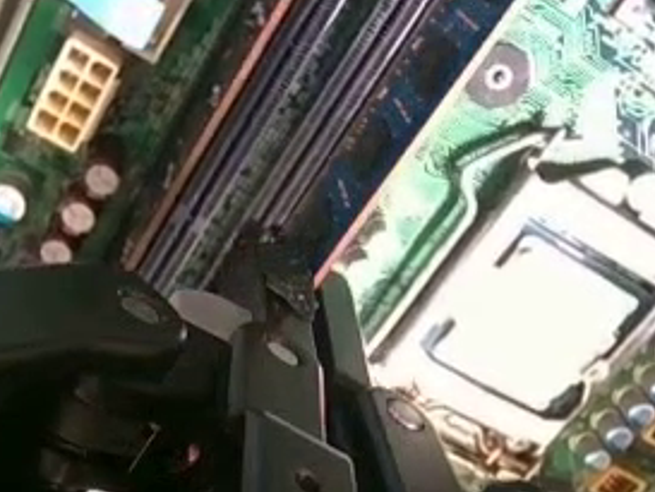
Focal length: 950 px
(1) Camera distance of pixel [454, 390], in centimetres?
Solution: 21.0cm
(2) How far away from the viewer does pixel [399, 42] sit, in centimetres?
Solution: 17.2cm
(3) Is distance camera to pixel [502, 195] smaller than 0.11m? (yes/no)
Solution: no
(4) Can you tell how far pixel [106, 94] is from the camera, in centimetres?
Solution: 16.8cm
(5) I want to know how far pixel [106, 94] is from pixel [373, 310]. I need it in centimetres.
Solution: 7.2cm
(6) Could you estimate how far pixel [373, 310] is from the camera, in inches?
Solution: 8.0in
